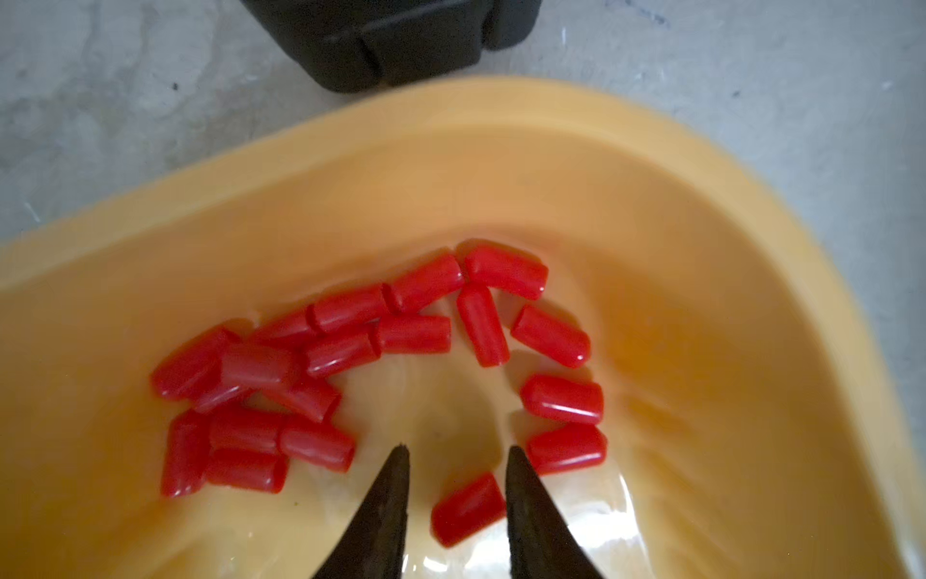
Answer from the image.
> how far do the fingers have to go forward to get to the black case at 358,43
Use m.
0.03
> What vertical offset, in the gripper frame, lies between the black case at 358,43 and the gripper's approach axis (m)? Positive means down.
-0.10
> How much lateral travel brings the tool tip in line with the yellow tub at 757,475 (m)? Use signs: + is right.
0.05
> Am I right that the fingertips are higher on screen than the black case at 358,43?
no
